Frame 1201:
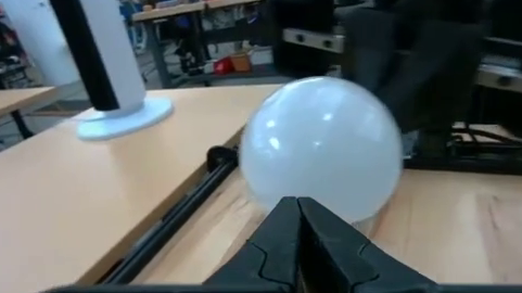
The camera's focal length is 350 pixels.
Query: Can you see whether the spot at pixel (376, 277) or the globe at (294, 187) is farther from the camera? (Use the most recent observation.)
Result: the globe at (294, 187)
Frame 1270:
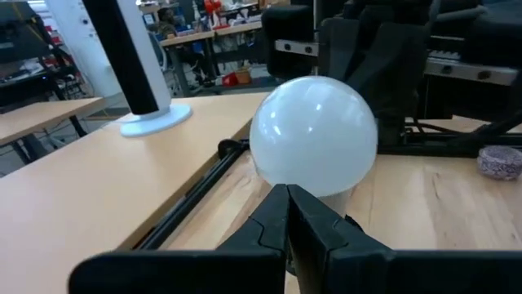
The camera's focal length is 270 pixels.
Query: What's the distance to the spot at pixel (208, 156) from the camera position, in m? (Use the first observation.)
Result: approximately 0.725 m
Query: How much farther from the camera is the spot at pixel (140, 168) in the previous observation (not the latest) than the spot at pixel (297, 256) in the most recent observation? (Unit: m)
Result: 0.696 m
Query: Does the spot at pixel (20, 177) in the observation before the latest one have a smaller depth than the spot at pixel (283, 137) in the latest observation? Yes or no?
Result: no
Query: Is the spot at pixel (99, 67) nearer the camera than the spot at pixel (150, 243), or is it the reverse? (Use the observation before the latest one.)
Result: the spot at pixel (150, 243)
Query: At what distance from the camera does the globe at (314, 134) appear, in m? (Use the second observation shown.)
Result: approximately 0.119 m
